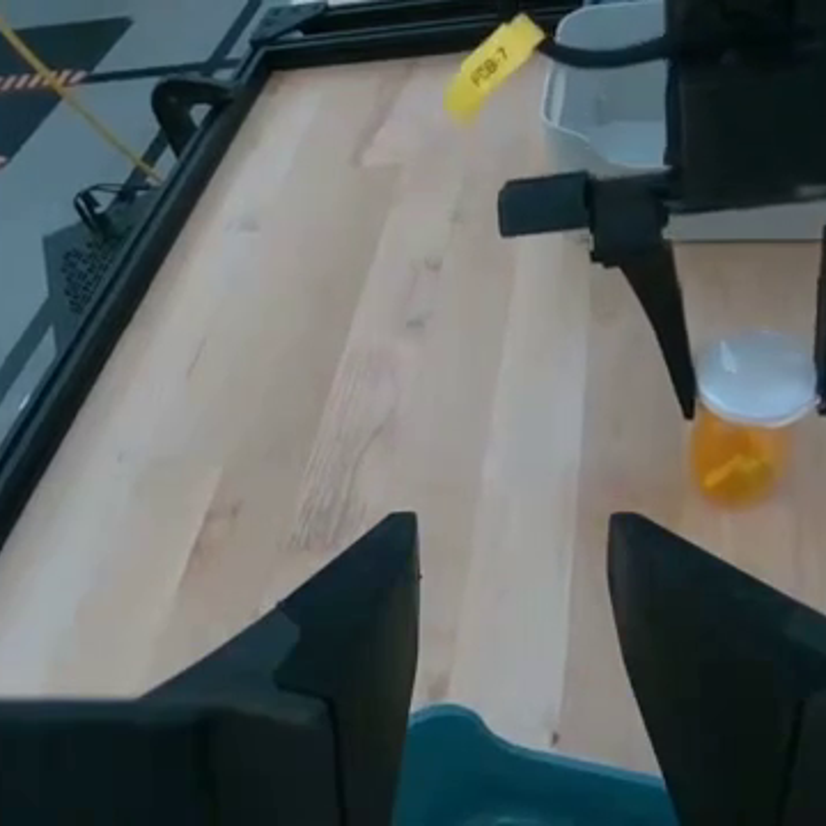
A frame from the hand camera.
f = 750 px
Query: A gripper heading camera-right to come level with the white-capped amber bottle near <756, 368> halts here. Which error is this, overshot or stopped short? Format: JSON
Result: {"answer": "stopped short"}
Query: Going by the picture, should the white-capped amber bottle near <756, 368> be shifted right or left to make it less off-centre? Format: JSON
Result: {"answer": "left"}
